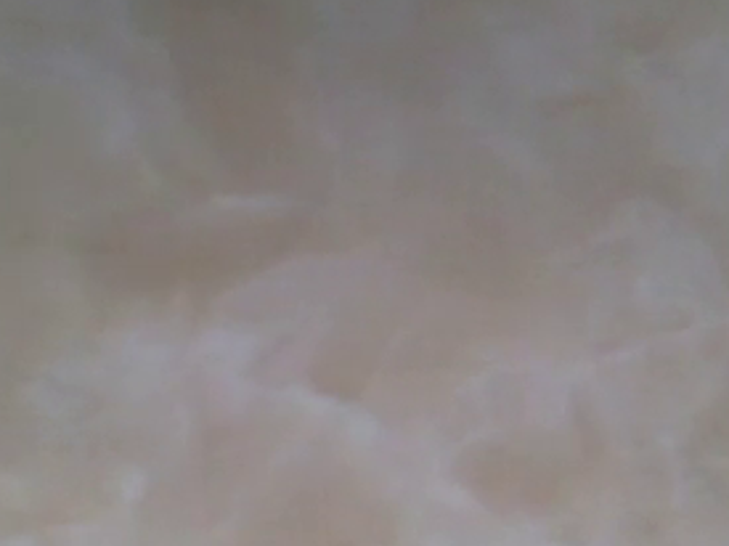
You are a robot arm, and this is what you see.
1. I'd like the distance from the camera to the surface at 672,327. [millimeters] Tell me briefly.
The surface at 672,327 appears at a camera distance of 225 millimeters.
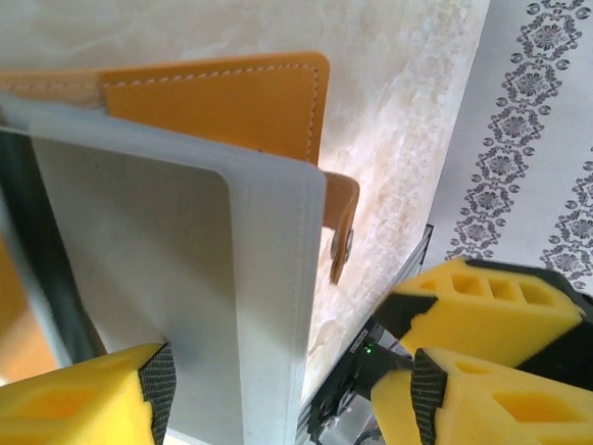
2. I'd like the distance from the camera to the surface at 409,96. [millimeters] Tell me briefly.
The surface at 409,96 appears at a camera distance of 324 millimeters.
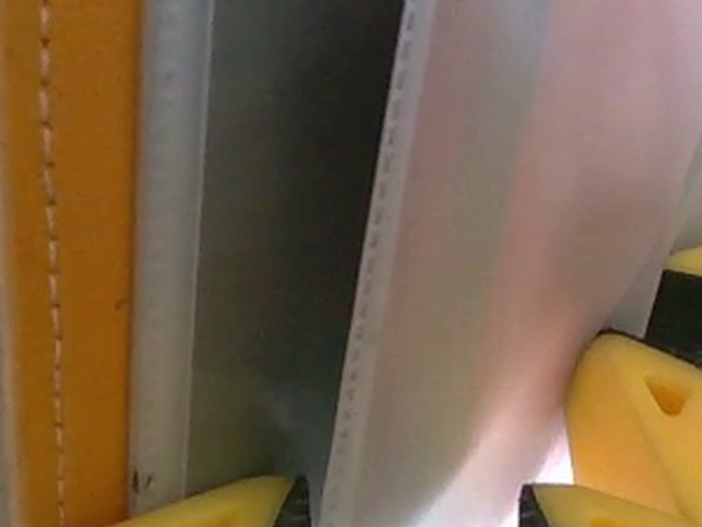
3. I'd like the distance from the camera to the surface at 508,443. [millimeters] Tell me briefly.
The surface at 508,443 appears at a camera distance of 116 millimeters.
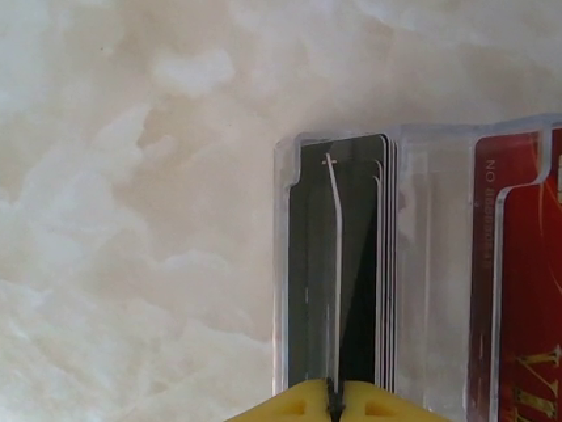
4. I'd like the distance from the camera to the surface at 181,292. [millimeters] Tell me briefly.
The surface at 181,292 appears at a camera distance of 175 millimeters.
